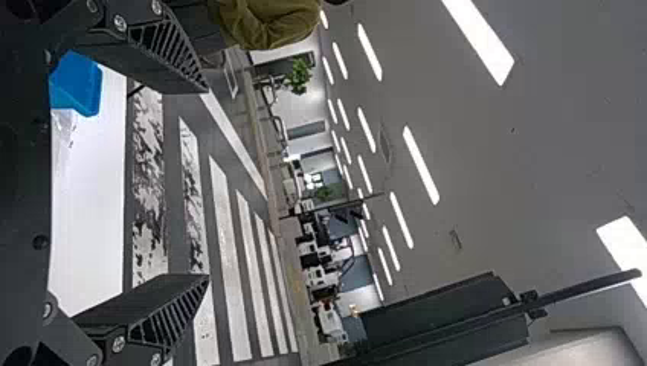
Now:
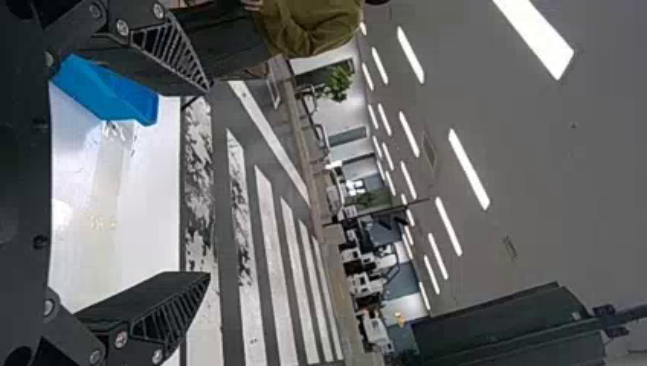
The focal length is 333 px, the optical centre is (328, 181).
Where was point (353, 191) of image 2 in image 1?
[310, 185]
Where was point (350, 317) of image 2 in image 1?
[305, 310]
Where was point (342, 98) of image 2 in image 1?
[302, 91]
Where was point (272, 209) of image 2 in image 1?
[227, 202]
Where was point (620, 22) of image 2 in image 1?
[551, 37]
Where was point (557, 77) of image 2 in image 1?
[500, 82]
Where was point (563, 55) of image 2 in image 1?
[505, 64]
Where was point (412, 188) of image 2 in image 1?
[368, 182]
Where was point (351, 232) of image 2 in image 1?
[308, 226]
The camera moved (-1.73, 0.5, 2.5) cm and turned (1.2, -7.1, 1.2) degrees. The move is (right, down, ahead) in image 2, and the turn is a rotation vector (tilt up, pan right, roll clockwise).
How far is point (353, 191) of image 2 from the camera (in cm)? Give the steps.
Same point in image 1: (310, 185)
Lens distortion: small
Without the rotation = (310, 185) rotated by (-1.2, 7.1, -1.2) degrees = (351, 192)
Disparity in x = 351 - 353 = -2 px, too small to triangulate
Estimated depth ~ 831.8 cm
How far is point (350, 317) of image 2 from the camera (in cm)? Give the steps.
Same point in image 1: (305, 310)
Lens distortion: small
Without the rotation = (305, 310) rotated by (-1.2, 7.1, -1.2) degrees = (349, 318)
Disparity in x = 349 - 350 = -1 px, too small to triangulate
Estimated depth ~ 695.1 cm
